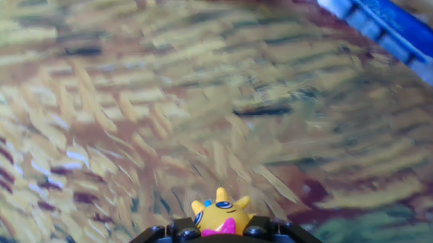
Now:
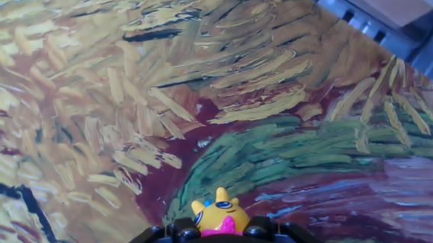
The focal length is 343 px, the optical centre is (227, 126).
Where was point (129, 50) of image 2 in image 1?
[237, 124]
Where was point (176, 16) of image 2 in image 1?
[288, 92]
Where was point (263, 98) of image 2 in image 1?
[375, 185]
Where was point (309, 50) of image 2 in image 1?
[427, 140]
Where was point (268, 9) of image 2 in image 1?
[389, 95]
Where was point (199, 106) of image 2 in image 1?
[306, 187]
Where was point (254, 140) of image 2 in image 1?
[363, 229]
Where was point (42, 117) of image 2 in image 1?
[140, 186]
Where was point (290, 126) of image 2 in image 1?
[401, 217]
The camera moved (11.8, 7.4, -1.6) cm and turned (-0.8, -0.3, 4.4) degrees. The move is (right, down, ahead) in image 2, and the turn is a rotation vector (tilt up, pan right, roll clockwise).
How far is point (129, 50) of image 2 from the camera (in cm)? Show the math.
Match in image 1: (237, 124)
Lens distortion: small
With the camera's turn undone = (237, 124) rotated by (0.8, 0.3, -4.4) degrees = (238, 118)
Disparity in x = 238 − 129 = 109 px
Pixels from centre = 238 − 227 = 11 px
Depth = (focal length × move right − pixels from centre × move ahead) / disparity = (343 × 11.8 − 11 × (-1.6)) / 109 = (4047.4 − (-17.6)) / 109 = 4065 / 109 = 37.3 cm
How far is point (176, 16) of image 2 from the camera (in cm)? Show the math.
Match in image 1: (288, 92)
Lens distortion: small
With the camera's turn undone = (288, 92) rotated by (0.8, 0.3, -4.4) degrees = (287, 82)
Disparity in x = 287 − 176 = 111 px
Pixels from centre = 287 − 227 = 60 px
Depth = (focal length × move right − pixels from centre × move ahead) / disparity = (343 × 11.8 − 60 × (-1.6)) / 111 = (4047.4 − (-96)) / 111 = 4143.4 / 111 = 37.3 cm
